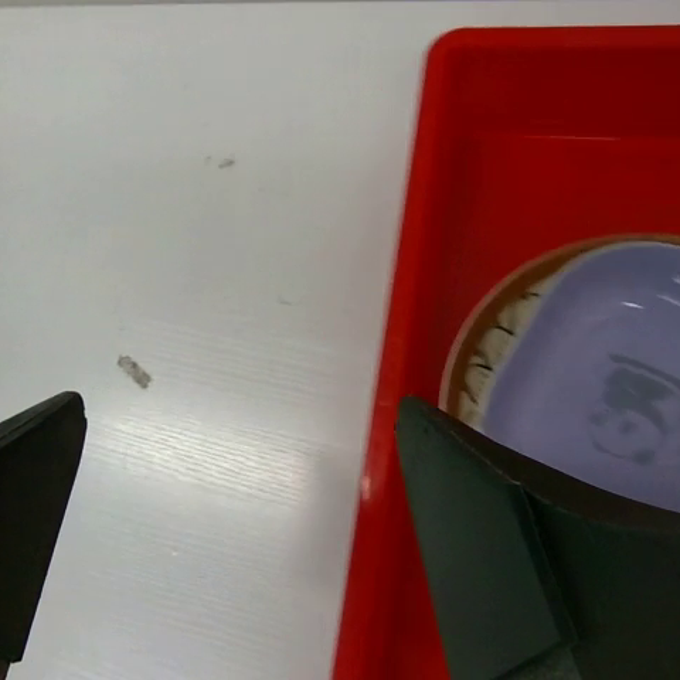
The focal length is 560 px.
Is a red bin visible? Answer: Yes.
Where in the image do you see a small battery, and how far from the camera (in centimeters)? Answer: Can't see any small battery.
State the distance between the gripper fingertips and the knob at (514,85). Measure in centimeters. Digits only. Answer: Knob not visible.
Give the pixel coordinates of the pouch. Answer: No pouch in view.
